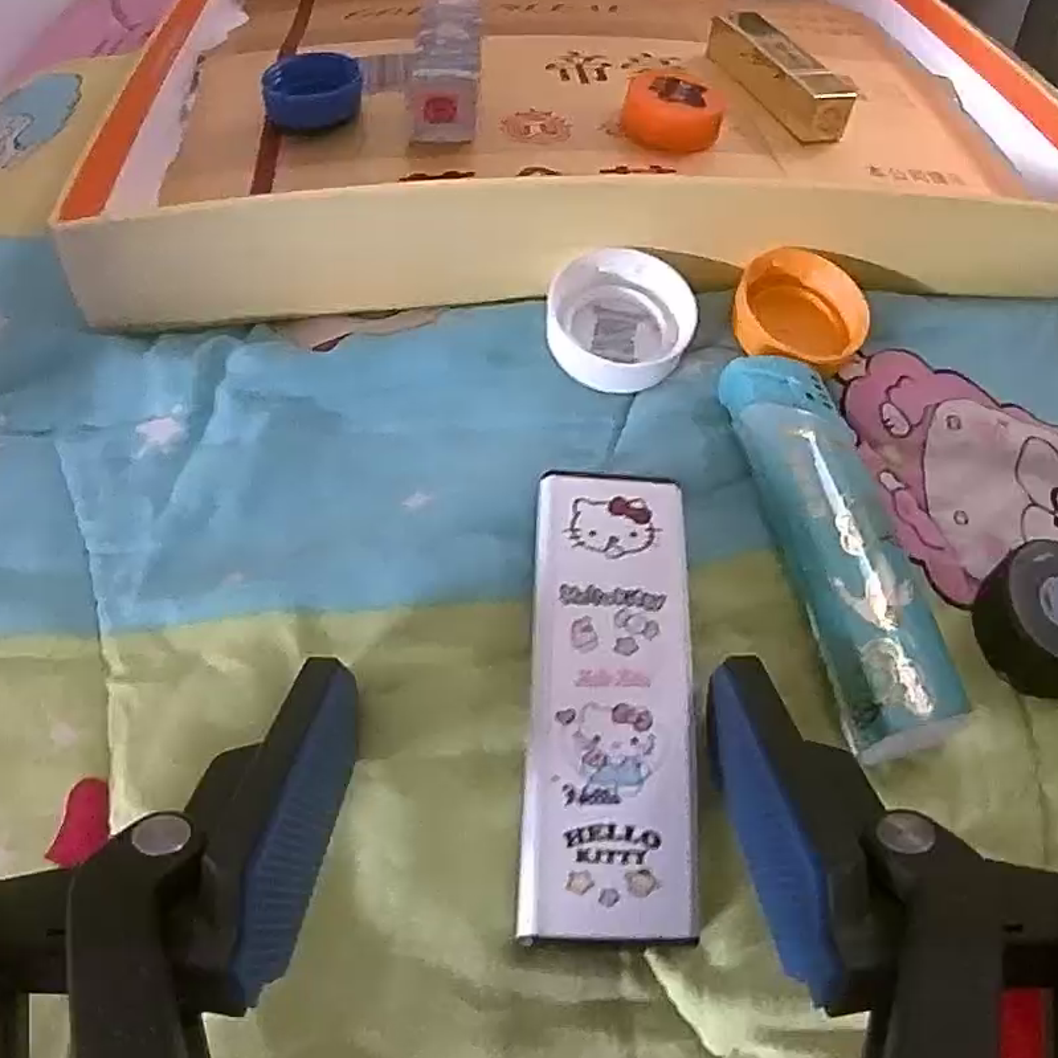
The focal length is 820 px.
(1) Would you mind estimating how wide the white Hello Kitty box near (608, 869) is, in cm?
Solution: 2.4 cm
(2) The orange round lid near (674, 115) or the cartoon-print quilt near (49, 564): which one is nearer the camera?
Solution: the cartoon-print quilt
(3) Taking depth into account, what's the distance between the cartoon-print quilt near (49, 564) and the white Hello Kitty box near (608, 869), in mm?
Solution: 111 mm
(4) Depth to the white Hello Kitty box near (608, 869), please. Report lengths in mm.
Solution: 105 mm
